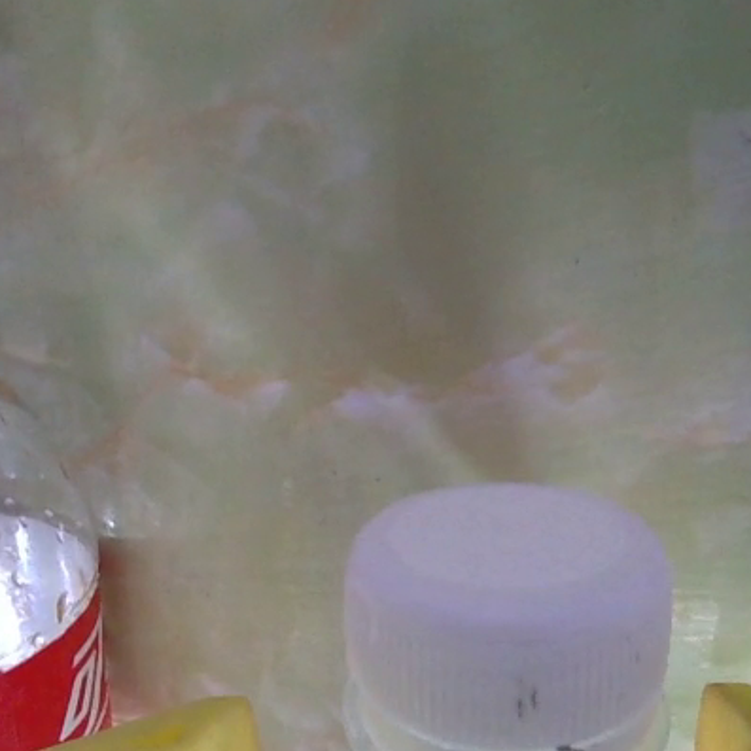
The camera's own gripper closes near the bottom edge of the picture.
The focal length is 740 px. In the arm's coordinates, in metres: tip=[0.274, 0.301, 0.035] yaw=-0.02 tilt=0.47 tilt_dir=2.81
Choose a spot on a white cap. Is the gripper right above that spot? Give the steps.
White cap: at (507, 617)
Going straight down, the gripper lands at: (476, 726)
Error right in the picture: about 0.010 m
Error up in the picture: about 0.027 m
Picture right, in the arm's axes = (cos(yaw), sin(yaw)) = (cos(-0.02), sin(-0.02)) = (1.000, -0.020)
Picture up, in the arm's axes = (-sin(yaw), cos(yaw)) = (0.020, 1.000)
Move = error right * picture right + error up * picture up = 0.010 * (1.000, -0.020) + 0.027 * (0.020, 1.000) = (0.011, 0.027) m
Target = tip + move = (0.274, 0.301) + (0.011, 0.027) = (0.285, 0.328) m
Length of the move = sqrt(0.011^2 + 0.027^2) = 0.029 m
Lined up (within 0.02 m)? 0.029 >= 0.02, so no
